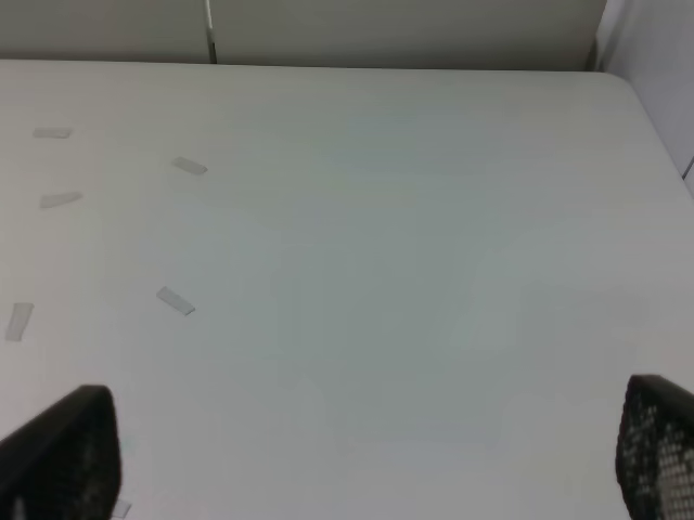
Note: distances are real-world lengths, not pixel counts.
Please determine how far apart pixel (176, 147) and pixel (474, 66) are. roughly 34.2cm
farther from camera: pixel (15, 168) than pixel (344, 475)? yep
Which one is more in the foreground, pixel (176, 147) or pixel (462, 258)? pixel (462, 258)
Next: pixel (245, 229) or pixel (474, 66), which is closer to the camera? pixel (245, 229)
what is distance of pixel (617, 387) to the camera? roughly 43.9cm
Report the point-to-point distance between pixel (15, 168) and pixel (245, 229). roughly 20.8cm
